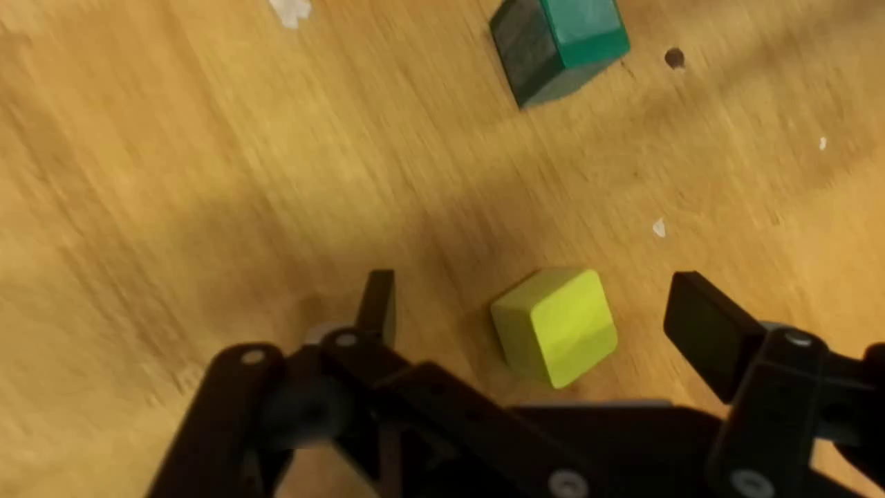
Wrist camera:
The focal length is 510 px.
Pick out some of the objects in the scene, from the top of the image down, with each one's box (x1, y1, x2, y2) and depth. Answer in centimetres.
- green cube: [490, 0, 629, 108]; 17.2 cm
- yellow cube: [491, 268, 617, 388]; 16.4 cm

